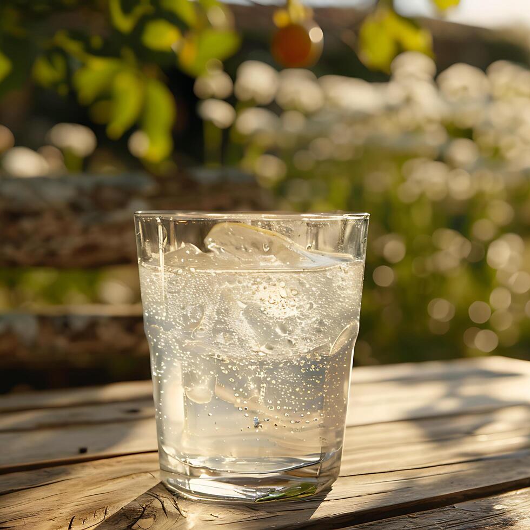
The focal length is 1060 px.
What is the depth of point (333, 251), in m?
0.405
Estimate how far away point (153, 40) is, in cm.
55.3
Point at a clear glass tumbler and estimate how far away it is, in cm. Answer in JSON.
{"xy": [249, 348], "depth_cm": 39.9}
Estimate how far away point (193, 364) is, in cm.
40.4
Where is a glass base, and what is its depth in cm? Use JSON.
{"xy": [253, 482], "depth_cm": 39.5}
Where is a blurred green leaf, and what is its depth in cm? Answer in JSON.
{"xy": [158, 119], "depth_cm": 67.8}
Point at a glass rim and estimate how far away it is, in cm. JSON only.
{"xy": [250, 216], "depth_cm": 39.4}
